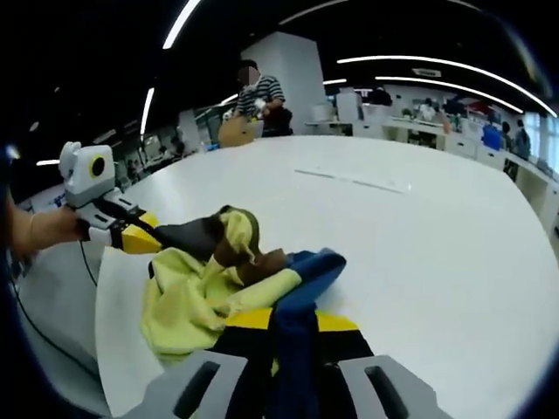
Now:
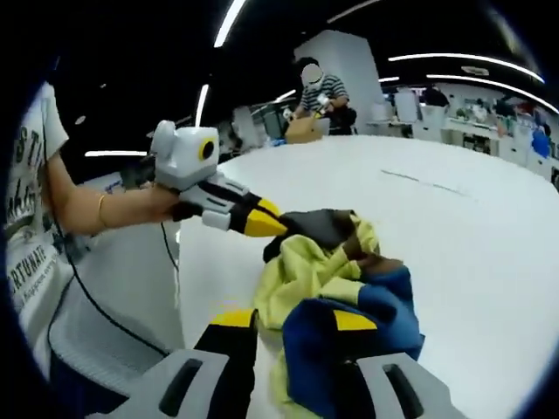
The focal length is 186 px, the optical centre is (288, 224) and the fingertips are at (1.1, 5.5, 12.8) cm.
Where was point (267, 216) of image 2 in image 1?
[143, 230]
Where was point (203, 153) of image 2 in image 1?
[93, 170]
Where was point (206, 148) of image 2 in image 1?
[96, 165]
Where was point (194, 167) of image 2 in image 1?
[87, 184]
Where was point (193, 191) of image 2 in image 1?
[86, 208]
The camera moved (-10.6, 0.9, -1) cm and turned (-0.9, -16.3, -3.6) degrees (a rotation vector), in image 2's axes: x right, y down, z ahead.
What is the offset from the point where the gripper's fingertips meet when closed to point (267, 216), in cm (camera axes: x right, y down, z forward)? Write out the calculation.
In image 1: (143, 230)
Lens distortion: too large to triangulate
Depth by eye ≈ 21.3 cm
Right of the camera = (x − centre x) × depth ÷ focal length = (267 − 288) × 21.3 ÷ 186 = -2.4 cm
Down from the camera = (y − centre y) × depth ÷ focal length = (216 − 224) × 21.3 ÷ 186 = -0.9 cm
Offset = (right, down, depth) − fingertips = (-2.4, -0.9, 21.3) − (1.1, 5.5, 12.8) = (-3.5, -6.4, 8.5) cm
If I closed now, would that point be between the fingertips? no
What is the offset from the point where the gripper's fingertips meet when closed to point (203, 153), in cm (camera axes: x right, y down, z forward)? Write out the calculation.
In image 1: (93, 170)
Lens distortion: too large to triangulate
Depth by eye ≈ 18.7 cm
Right of the camera ≈ -9.7 cm
Down from the camera ≈ -8.2 cm
Offset = (right, down, depth) − fingertips = (-9.7, -8.2, 18.7) − (1.1, 5.5, 12.8) = (-10.8, -13.7, 5.9) cm
If I closed now, would that point be between the fingertips? no
